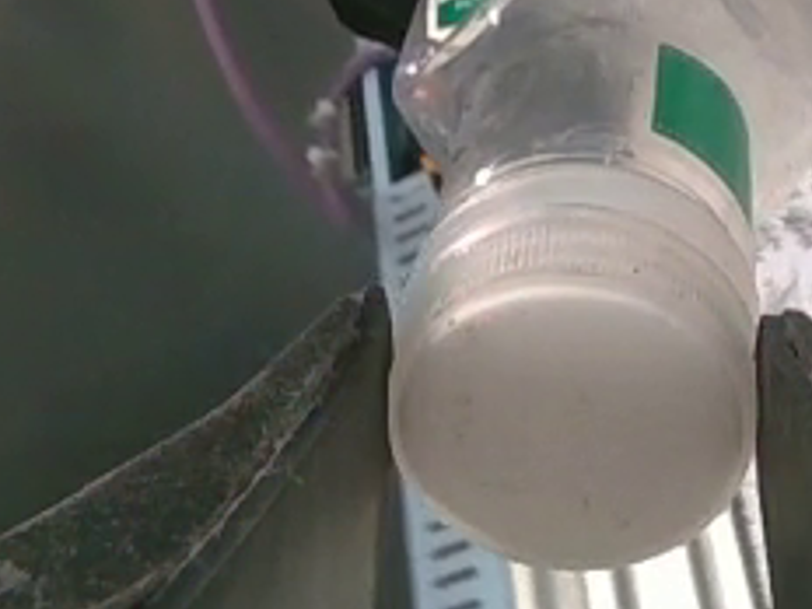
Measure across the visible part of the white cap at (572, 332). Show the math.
Physical size ≈ 4.5 cm
Edge pixels: (572, 162), (572, 568)
Apparent size = 568 − 162 = 406 px
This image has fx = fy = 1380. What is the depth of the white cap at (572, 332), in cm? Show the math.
Depth = focal length × physical size ÷ apparent size = 1380 × 4.5 ÷ 406 = 15.3 cm
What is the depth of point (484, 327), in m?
0.139
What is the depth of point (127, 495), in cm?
9.2
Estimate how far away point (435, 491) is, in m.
0.150
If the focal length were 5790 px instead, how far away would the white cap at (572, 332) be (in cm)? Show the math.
Depth = focal length × physical size ÷ apparent size = 5790 × 4.5 ÷ 406 = 64.2 cm
